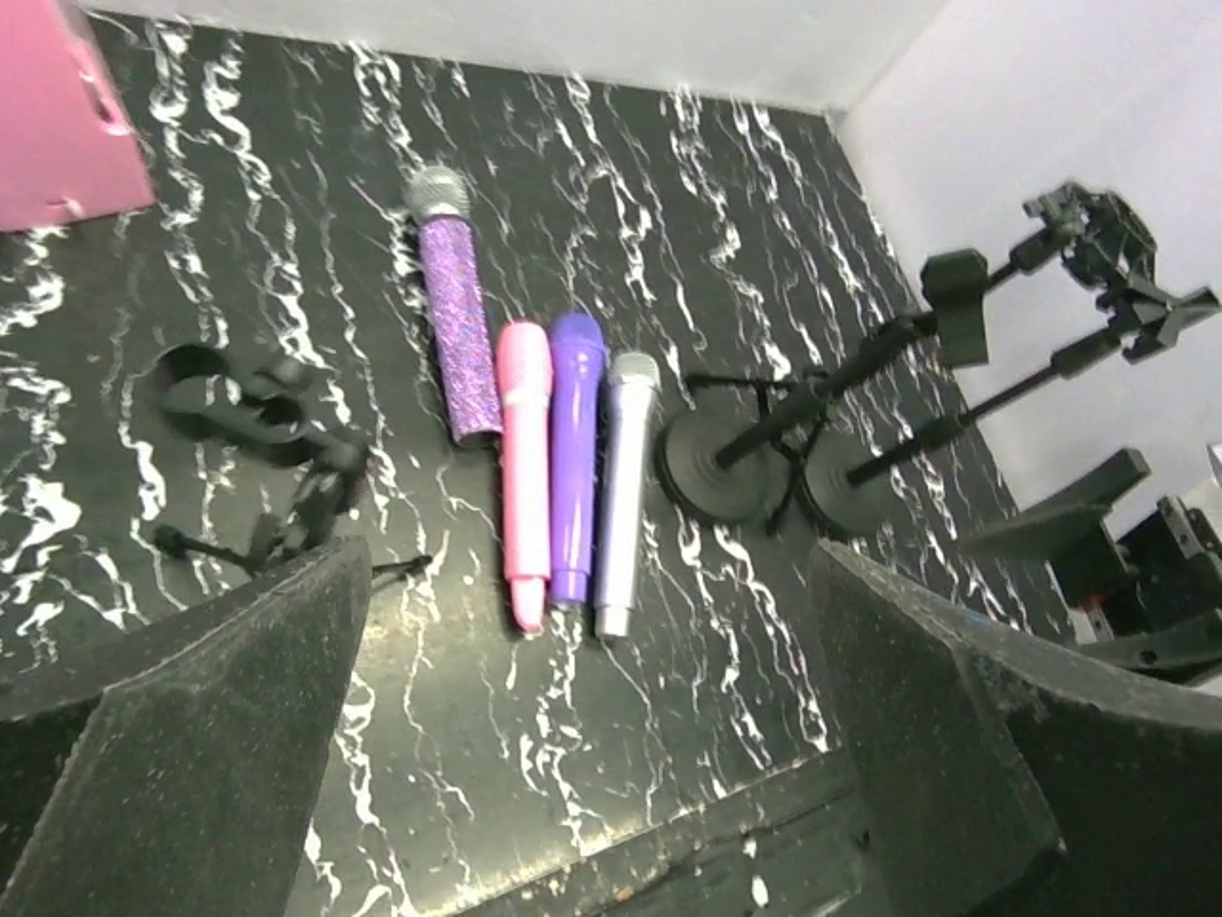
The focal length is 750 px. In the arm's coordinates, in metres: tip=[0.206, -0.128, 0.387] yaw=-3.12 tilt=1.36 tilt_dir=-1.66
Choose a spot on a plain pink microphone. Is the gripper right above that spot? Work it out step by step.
Plain pink microphone: at (524, 354)
Where the gripper would land: (327, 740)
Offset right in the image: about 0.096 m
Offset up in the image: about 0.280 m
Image right, in the arm's axes = (cos(yaw), sin(yaw)) = (cos(-3.12), sin(-3.12)) = (-1.000, -0.022)
Image up, in the arm's axes = (-sin(yaw), cos(yaw)) = (0.022, -1.000)
Move = offset right * image right + offset up * image up = 0.096 * (-1.000, -0.022) + 0.280 * (0.022, -1.000) = (-0.090, -0.282) m
Target = tip + move = (0.206, -0.128) + (-0.090, -0.282) = (0.116, -0.410) m
Distance to move = sqrt((-0.090)^2 + (-0.282)^2) = 0.296 m
Lined up (within 0.02 m)? 0.296 >= 0.02, so no
